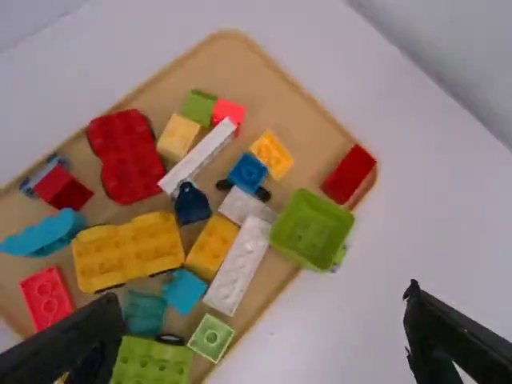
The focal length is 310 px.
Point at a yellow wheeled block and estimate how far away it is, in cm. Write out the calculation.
Position in the image: (131, 252)
Edge pixels: (75, 265), (179, 234)
Size in pixels = √((179 - 75)² + (265 - 234)²) = 109 px
True size ≈ 9.6 cm
Depth = focal length × true size / size in pixels = 310 × 9.6 / 109 = 27.3 cm
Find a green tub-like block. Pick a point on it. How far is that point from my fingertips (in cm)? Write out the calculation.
Where the fingertips would meet: at (264, 308), depth ≈ 9.5 cm
Green tub-like block: at (310, 230), depth ≈ 31.7 cm
Ahead = object depth - fingertip depth = 31.7 - 9.5 = 22.2 cm
Right of the fingertips ≈ 4.7 cm
Down from the fingertips ≈ 0.2 cm
Distance = √(ahead² + right² + down²) = √(22.2² + 4.7² + 0.2²) = 22.7 cm
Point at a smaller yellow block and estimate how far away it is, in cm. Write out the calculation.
Position in the image: (212, 244)
Edge pixels: (197, 272), (227, 219)
Size in pixels = √((227 - 197)² + (272 - 219)²) = 61 px
True size ≈ 5.9 cm
Depth = focal length × true size / size in pixels = 310 × 5.9 / 61 = 30.0 cm
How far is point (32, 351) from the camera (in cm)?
6.1
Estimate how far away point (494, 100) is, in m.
0.417
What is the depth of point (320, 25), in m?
0.425
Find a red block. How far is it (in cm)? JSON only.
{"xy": [350, 174], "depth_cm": 34.7}
